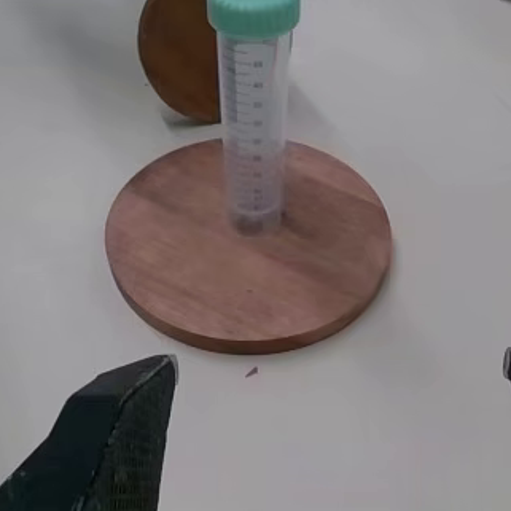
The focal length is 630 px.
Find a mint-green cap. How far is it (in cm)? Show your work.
Location: (253, 0)
Opposite edges: (207, 2), (300, 2)
Size in pixels = 300 - 207 = 93 px
Actual size ~ 3.3 cm
Depth = focal length * actual size / size in pixels = 630 * 3.3 / 93 = 22.4 cm
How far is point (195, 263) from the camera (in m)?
0.294
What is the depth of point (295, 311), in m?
0.279
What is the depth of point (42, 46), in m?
0.422
